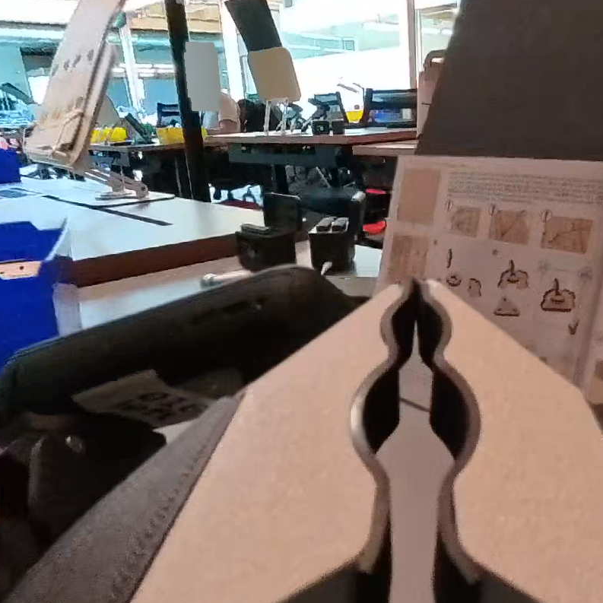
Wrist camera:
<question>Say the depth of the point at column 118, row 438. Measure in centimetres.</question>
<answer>about 20 cm</answer>
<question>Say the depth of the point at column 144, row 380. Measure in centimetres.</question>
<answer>about 18 cm</answer>
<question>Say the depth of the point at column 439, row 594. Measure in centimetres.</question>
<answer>about 24 cm</answer>
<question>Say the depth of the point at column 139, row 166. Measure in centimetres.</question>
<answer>about 472 cm</answer>
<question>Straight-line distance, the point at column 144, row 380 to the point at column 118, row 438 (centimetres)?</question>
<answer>about 3 cm</answer>
